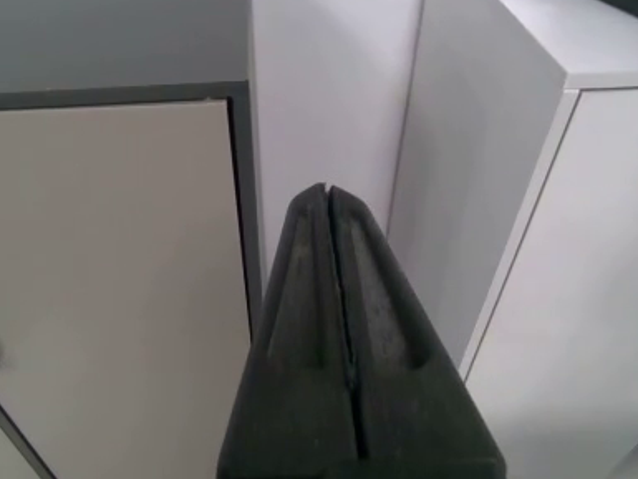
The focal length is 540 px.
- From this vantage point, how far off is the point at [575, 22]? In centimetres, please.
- 37.4 cm
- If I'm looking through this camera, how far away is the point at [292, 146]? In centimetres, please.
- 70.3 cm
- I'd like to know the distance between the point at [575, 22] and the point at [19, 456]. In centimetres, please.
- 67.8 cm
